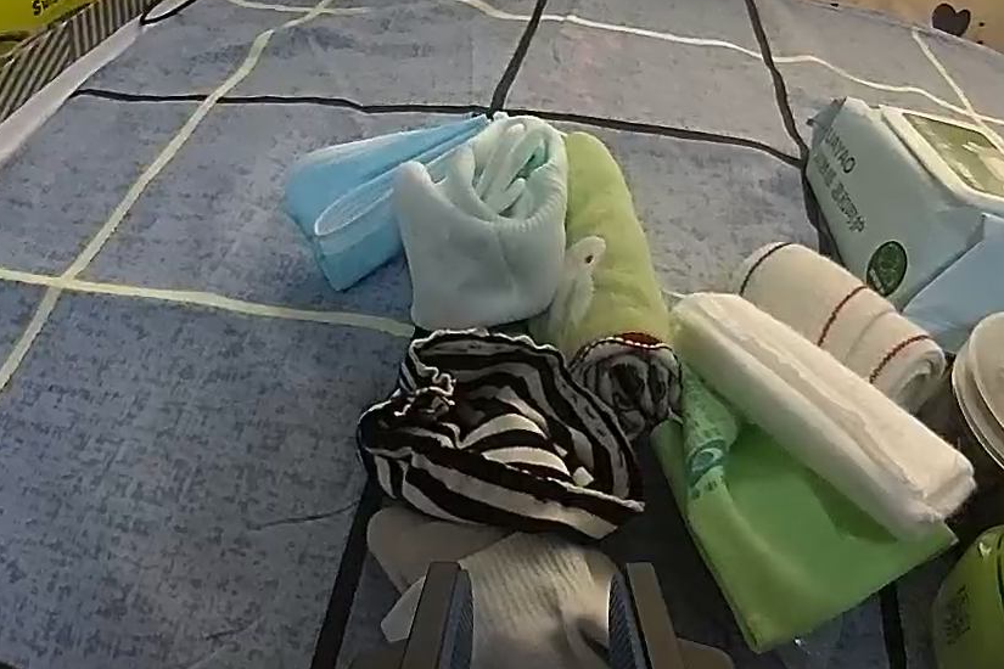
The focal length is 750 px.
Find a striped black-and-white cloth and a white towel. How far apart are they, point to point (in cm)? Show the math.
Striped black-and-white cloth: pixel (487, 433), depth: about 19.2 cm
White towel: pixel (852, 433), depth: about 18.0 cm
Offset in the image plane: about 9.4 cm
Depth offset = 19.2 - 18.0 = 1.2 cm
Straight-line distance = sqrt(offset in the image plane^2 + depth offset^2) = sqrt(9.4^2 + 1.2^2) = 9.5 cm
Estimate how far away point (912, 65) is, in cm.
50.0
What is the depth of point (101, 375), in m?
0.246
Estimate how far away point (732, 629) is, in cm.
20.3
